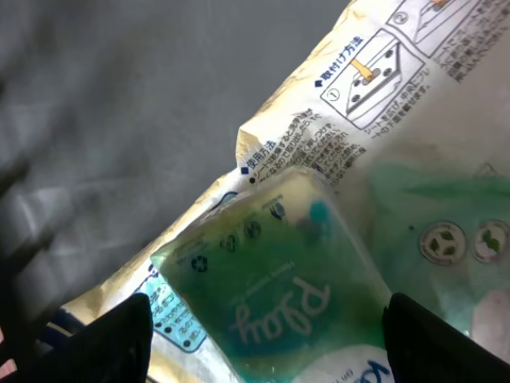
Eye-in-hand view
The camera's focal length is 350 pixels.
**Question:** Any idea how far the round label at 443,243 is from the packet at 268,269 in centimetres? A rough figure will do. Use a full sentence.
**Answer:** Going straight from the round label at 443,243 to the packet at 268,269 covers 6 centimeters.

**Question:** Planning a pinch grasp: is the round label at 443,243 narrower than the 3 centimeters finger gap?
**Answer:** Yes.

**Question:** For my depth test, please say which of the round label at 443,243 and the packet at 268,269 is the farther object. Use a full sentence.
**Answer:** Ranking the round label at 443,243 and the packet at 268,269 by depth, the farther comes out as the round label.

